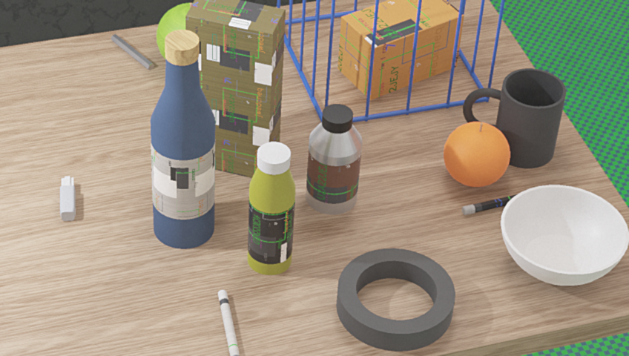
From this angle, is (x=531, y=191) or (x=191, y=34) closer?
(x=191, y=34)

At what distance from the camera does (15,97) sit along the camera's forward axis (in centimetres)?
164.8

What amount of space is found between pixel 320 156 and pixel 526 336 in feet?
0.860

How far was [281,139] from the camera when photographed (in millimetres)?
1619

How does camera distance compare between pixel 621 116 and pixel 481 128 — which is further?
pixel 621 116

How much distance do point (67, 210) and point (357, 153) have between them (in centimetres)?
29.0

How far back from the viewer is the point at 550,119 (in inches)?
61.55

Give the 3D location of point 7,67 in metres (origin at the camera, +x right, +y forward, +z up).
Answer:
(-0.337, 1.685, 0.121)

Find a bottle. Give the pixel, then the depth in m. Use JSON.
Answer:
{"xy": [182, 150], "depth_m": 1.405}

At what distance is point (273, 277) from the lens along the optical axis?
146.8 cm

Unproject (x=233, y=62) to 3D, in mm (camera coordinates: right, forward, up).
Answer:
(-78, 1478, 111)

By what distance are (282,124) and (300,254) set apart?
196 millimetres

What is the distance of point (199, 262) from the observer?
147.9 centimetres

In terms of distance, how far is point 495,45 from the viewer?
162.9 centimetres

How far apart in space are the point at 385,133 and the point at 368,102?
0.037m

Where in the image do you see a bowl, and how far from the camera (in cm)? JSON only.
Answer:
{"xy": [564, 234], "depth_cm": 152.4}

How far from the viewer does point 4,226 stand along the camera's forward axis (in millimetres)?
1502

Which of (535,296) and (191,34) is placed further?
(535,296)

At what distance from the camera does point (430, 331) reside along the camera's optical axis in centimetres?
140.2
